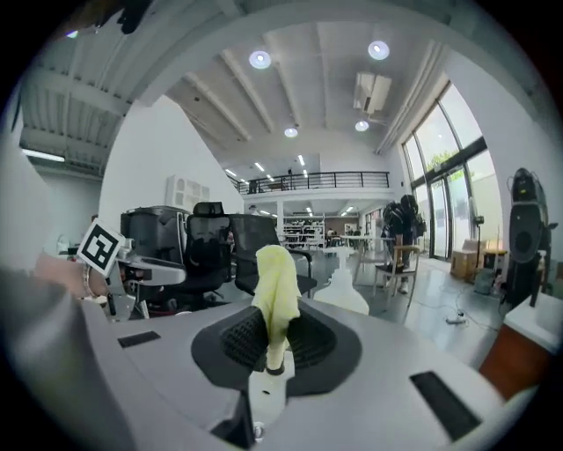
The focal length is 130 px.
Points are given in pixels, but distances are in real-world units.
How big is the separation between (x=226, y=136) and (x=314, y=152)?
14.308 feet

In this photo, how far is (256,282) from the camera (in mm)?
923

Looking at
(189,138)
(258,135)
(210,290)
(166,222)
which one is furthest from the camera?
(258,135)

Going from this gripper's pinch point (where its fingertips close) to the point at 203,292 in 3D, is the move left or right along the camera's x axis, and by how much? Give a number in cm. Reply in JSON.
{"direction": "left", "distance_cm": 54.9}

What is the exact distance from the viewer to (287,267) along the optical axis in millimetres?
103

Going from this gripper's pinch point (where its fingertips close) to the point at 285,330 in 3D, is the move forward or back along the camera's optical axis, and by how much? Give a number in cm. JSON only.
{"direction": "back", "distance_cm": 2.5}

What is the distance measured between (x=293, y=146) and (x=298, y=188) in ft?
6.697

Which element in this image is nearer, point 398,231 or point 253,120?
point 398,231

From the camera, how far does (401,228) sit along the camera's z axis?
4.895 feet

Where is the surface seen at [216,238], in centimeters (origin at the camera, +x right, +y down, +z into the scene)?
(-68.0, 9.1, 131.7)

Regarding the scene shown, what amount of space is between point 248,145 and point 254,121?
1260mm

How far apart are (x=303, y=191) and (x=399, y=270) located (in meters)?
5.162

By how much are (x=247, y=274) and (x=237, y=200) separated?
153.79 inches

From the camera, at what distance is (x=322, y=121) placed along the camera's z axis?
15.505 ft

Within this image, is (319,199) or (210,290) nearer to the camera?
(210,290)

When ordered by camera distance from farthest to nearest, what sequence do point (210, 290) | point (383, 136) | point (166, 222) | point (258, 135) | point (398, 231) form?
point (258, 135) > point (383, 136) > point (398, 231) > point (166, 222) > point (210, 290)

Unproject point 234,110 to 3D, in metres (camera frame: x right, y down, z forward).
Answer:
(-1.929, -4.901, 4.195)

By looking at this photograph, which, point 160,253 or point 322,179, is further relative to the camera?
point 322,179

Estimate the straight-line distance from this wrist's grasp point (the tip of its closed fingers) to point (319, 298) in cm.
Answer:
15.8

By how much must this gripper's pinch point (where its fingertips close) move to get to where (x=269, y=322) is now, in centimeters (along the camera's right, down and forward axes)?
(-0.1, 1.3, -2.3)

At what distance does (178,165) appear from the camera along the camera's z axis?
2.194 m

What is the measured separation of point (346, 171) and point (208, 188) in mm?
5499

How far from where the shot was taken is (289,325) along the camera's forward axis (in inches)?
3.16

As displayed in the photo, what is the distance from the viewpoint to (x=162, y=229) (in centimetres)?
100.5

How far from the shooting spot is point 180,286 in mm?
764

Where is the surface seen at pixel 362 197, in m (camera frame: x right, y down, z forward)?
(3.544, -1.387, 5.153)

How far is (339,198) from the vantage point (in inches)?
213.58
